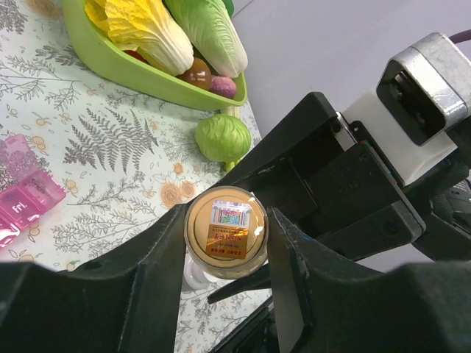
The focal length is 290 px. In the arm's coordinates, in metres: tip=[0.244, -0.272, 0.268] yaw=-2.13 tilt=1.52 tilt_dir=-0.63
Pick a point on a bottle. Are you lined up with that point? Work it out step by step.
Bottle: pixel (226, 233)
Spot straight below the gripper: (227, 214)
Gap right in the picture ≈ -0.010 m
Gap up in the picture ≈ -0.017 m
Picture right, in the arm's axes = (cos(yaw), sin(yaw)) = (cos(-2.13), sin(-2.13)) = (-0.531, -0.848)
Picture up, in the arm's axes = (-sin(yaw), cos(yaw)) = (0.848, -0.531)
Move = gap right * picture right + gap up * picture up = -0.010 * (-0.531, -0.848) + (-0.017) * (0.848, -0.531) = (-0.009, 0.018) m
Goal = tip + move = (0.244, -0.272) + (-0.009, 0.018) = (0.235, -0.254) m
Distance to move = sqrt((-0.009)^2 + 0.018^2) = 0.02012 m
Lined up (within 0.02 m)? 0.02012 >= 0.02, so no
